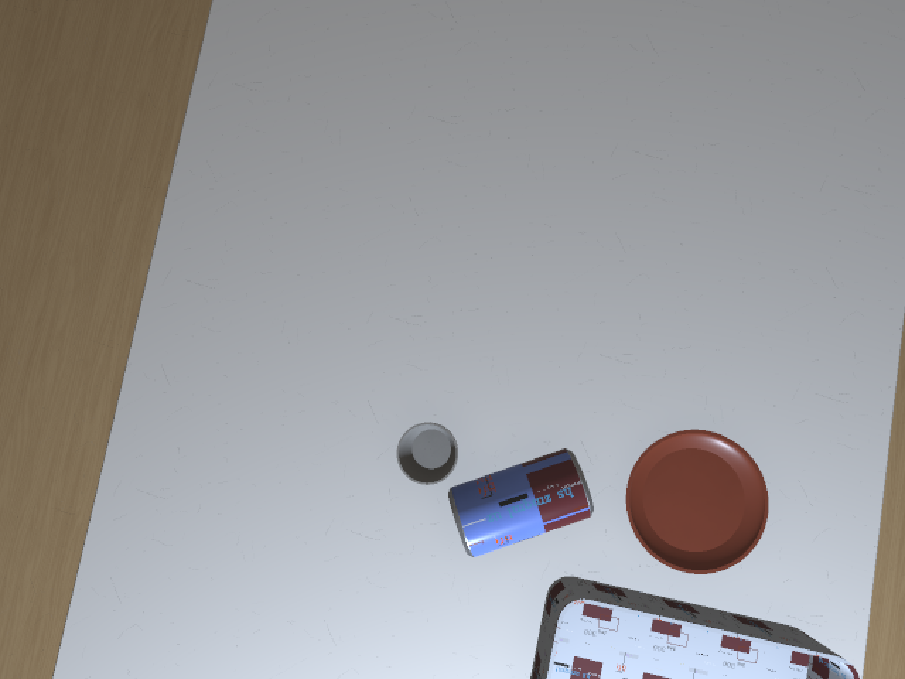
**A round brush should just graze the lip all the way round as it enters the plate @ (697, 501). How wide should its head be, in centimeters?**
12.9

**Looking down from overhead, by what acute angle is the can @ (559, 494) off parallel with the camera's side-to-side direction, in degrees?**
19

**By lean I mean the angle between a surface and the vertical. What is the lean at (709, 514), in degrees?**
90

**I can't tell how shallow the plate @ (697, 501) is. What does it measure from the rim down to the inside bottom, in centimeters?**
1.0

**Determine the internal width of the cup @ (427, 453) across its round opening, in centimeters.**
5.1

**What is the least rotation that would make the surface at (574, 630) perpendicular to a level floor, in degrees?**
90

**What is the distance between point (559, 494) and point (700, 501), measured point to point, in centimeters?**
16.0

